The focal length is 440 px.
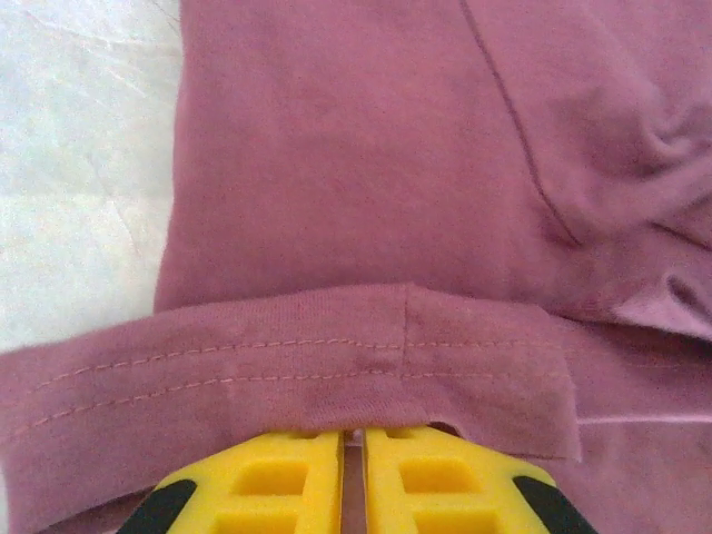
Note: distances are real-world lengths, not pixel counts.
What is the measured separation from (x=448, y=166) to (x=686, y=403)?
0.09 meters

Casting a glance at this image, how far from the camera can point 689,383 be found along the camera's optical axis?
0.11 metres

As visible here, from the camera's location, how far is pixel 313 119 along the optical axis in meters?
0.10

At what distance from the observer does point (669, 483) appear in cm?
11.6

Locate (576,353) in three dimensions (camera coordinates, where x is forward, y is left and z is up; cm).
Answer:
(10.7, -5.6, -2.1)

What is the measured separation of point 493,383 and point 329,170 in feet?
0.18

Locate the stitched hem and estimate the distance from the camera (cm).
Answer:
[335,356], 8.2 cm

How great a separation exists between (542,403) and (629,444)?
0.05 metres

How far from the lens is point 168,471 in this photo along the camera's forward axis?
0.08m

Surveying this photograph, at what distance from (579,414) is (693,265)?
6.3cm

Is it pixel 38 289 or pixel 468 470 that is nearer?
pixel 468 470

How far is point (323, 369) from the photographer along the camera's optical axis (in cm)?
8.1

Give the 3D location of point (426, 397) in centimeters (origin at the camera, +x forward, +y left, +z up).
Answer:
(8.4, -1.5, -2.5)

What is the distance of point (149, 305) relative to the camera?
10.1 centimetres

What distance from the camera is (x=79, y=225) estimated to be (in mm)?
98

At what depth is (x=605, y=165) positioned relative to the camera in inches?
4.22

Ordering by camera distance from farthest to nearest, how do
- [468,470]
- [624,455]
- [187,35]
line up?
[624,455], [187,35], [468,470]

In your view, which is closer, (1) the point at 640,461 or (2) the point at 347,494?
(2) the point at 347,494
